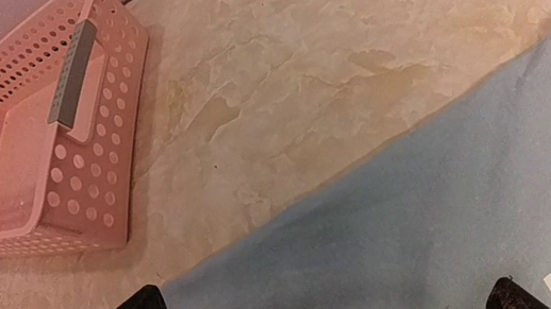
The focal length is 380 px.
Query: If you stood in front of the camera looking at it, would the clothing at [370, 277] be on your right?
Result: no
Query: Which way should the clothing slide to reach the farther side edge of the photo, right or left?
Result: left
